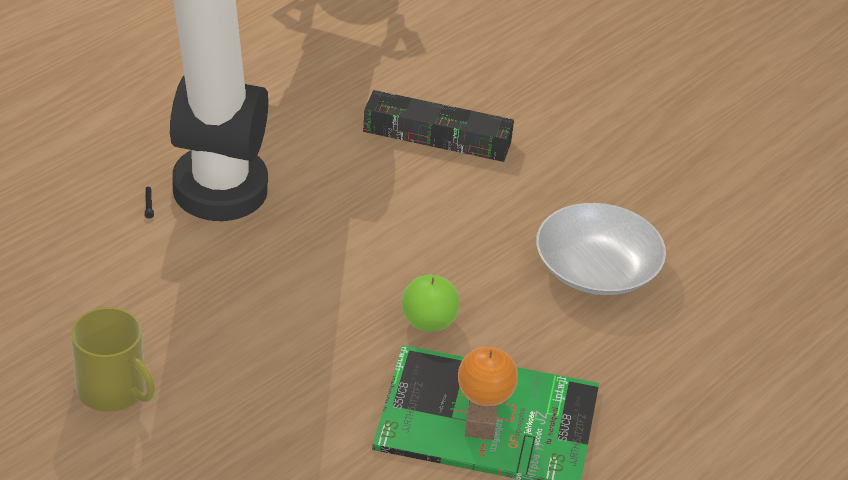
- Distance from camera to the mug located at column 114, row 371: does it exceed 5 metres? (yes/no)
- No
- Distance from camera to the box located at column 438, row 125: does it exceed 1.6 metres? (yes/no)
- Yes
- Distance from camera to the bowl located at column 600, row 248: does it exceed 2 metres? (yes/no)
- Yes
